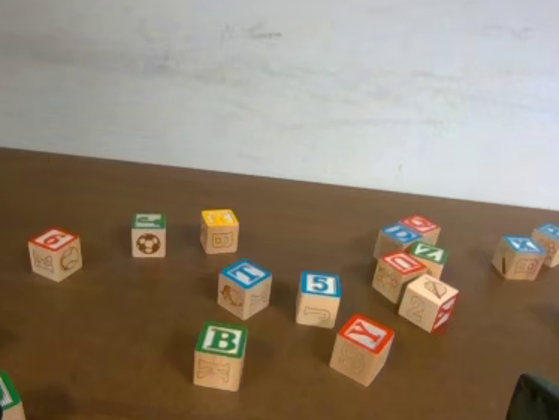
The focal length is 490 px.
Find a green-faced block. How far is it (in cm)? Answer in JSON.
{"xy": [220, 340], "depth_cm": 31.7}
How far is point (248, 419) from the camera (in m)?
0.301
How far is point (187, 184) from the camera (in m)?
0.590
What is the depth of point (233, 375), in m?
0.312
